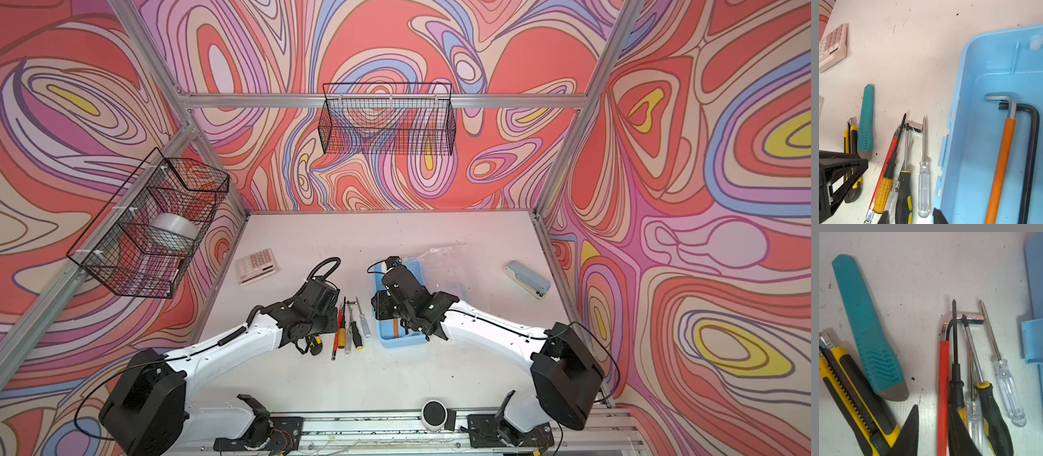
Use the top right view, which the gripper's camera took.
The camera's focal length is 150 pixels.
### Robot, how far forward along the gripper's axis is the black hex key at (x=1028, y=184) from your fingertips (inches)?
Approximately 2.8 in.

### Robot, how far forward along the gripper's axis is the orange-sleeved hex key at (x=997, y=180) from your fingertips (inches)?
Approximately 3.1 in.

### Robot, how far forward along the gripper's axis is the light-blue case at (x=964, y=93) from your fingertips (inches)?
Approximately 5.1 in.

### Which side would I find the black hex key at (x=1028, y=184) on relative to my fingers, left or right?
Right.

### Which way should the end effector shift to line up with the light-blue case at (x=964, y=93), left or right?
Right.

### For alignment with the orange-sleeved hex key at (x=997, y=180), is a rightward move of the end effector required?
Yep.

